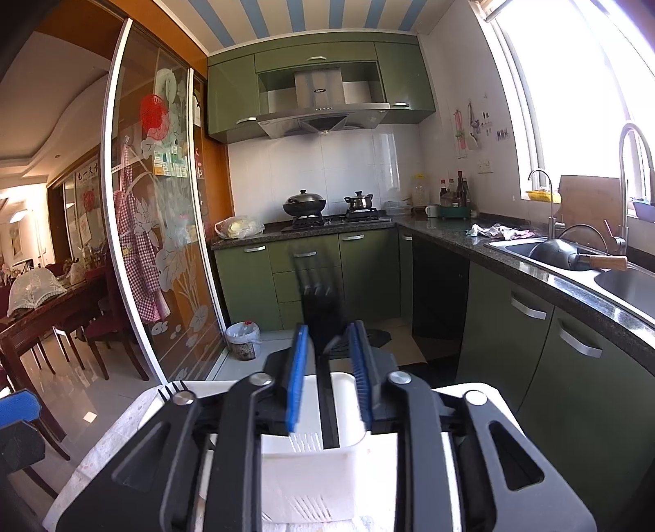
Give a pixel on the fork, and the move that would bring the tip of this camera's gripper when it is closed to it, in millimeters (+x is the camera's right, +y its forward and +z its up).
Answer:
(320, 295), offset (-3, 0, 24)

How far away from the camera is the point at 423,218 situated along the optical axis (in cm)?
167.3

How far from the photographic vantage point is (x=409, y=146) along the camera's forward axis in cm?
200.5

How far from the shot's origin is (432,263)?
1.104 metres

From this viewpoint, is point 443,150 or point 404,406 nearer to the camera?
point 404,406

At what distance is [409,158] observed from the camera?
2.034 metres

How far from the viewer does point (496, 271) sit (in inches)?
22.99

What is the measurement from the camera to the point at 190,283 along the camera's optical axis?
1.400 m

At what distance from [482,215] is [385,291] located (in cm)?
88.2

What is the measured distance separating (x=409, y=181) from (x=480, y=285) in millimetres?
1660

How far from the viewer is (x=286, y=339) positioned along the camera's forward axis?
1.895 m

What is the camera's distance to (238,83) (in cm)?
149.3

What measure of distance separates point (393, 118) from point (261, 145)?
3.821 ft

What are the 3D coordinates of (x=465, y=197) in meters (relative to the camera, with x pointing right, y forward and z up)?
(0.945, 1.461, 0.488)

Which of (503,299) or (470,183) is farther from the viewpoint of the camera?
(470,183)

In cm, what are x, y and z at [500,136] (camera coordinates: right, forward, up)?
(100.0, 102.6, 76.2)

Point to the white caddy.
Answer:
(303, 471)

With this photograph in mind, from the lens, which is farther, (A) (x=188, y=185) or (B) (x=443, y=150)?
(B) (x=443, y=150)

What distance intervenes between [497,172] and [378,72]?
1.171 meters
